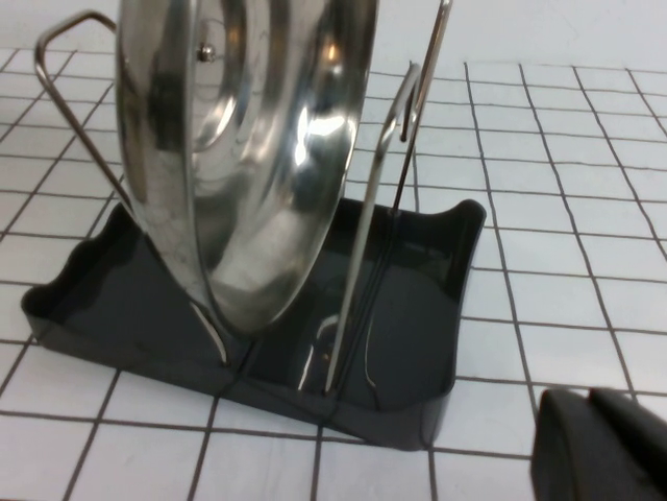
[INFO] depth of the rack at column 417, row 314 (centimeters): 34
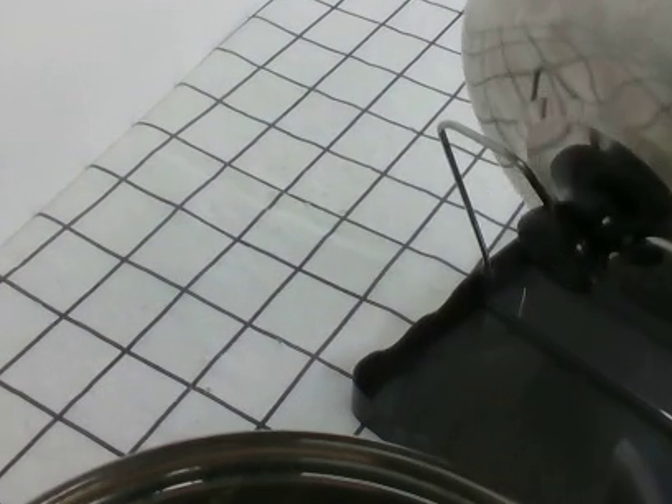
[INFO] depth of the rack at column 550, row 379 (centimeters): 52
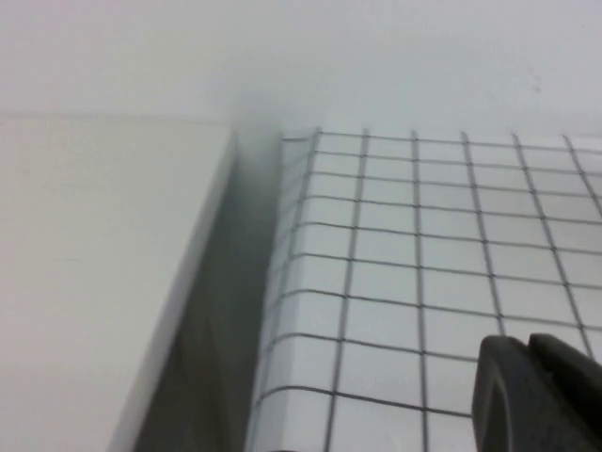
[INFO] depth of the surface at column 316, row 46 (centimeters): 54
